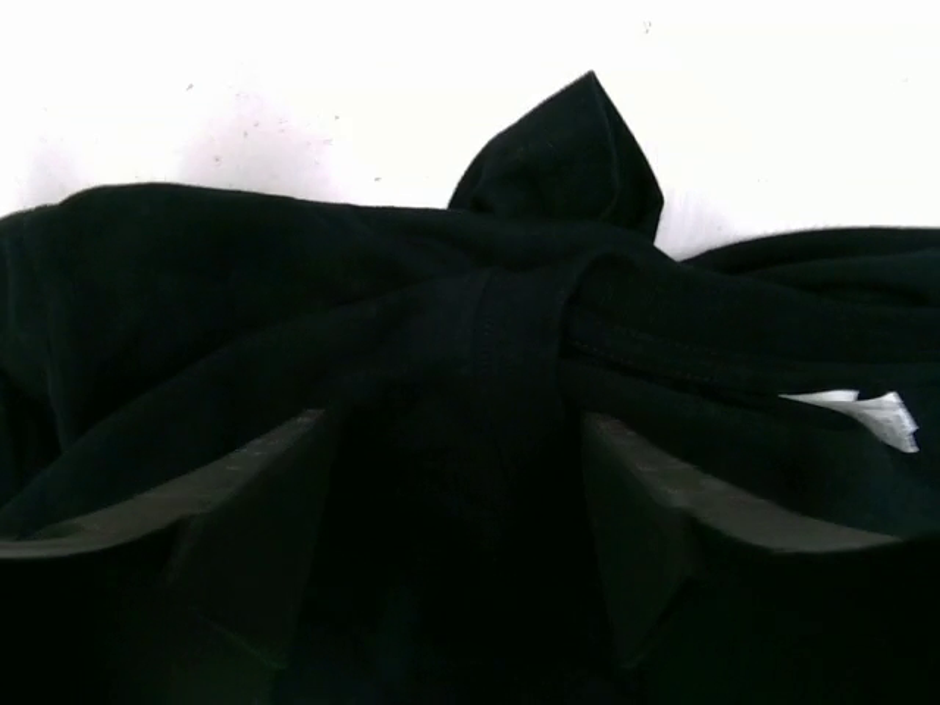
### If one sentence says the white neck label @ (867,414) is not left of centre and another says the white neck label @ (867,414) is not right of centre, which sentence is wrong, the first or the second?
the second

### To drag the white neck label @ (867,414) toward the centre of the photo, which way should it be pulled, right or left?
left

